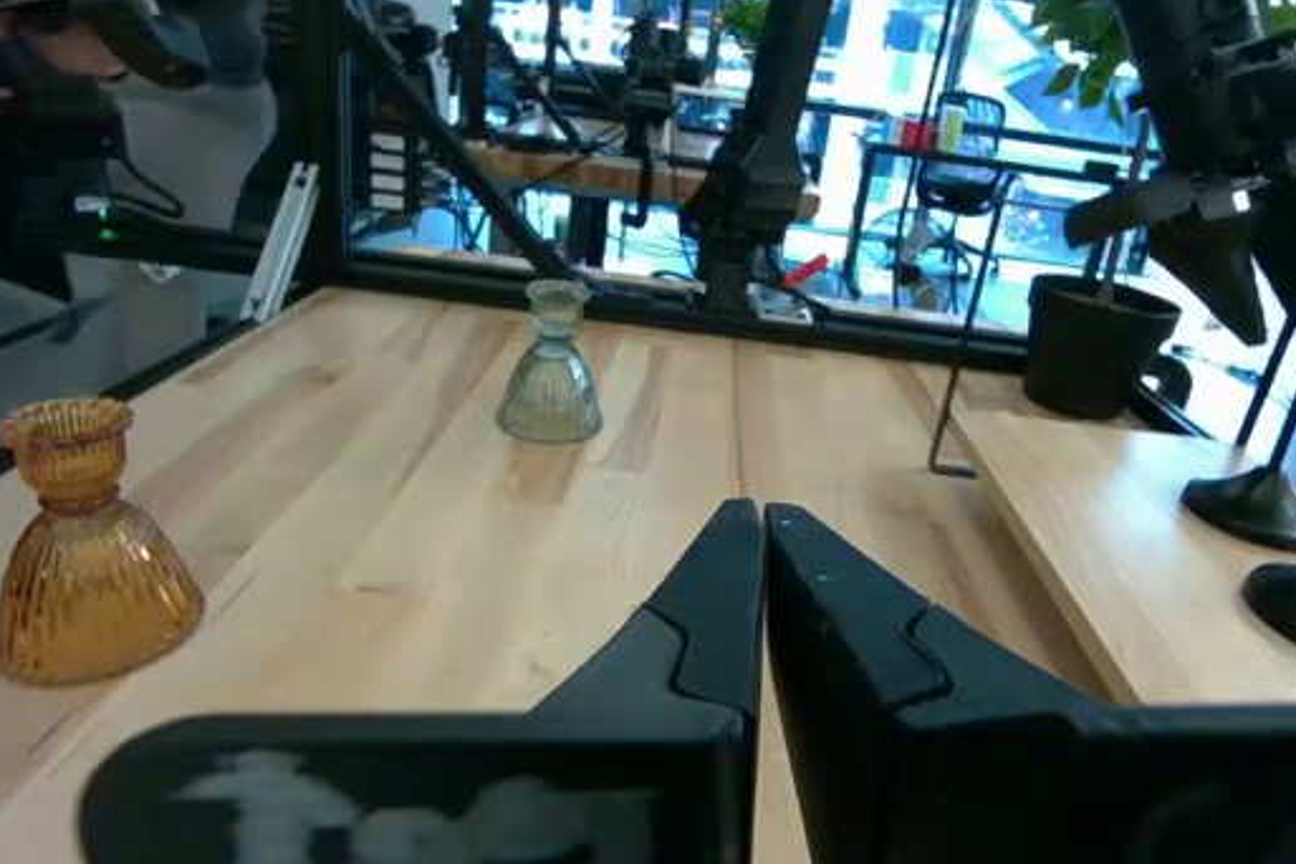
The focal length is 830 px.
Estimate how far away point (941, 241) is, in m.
3.42
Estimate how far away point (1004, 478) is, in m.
0.46
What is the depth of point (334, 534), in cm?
40.4
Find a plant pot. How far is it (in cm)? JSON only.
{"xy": [1095, 342], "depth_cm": 67.0}
